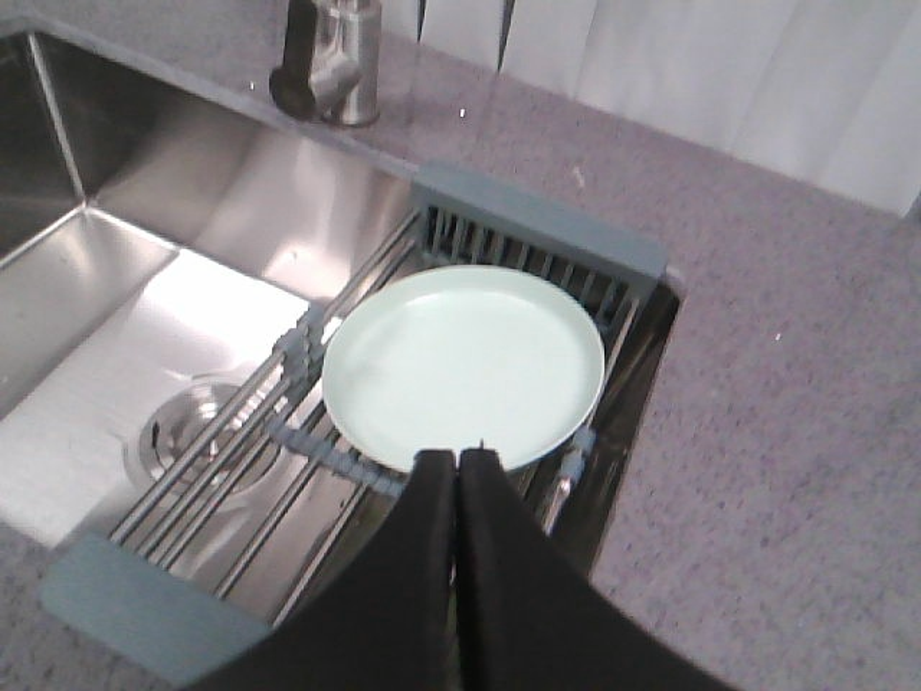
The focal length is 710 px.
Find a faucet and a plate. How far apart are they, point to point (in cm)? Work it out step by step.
Faucet: at (324, 79), depth ≈ 50.4 cm
Plate: at (458, 359), depth ≈ 47.9 cm
Difference across the image ≈ 21.7 cm
Depth difference = 50.4 − 47.9 = 2.5 cm
Straight-line distance = √(difference across the image² + depth difference²) = √(21.7² + 2.5²) = 21.8 cm
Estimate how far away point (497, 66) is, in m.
0.647
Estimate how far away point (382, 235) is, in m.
0.587
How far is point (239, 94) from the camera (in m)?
0.579
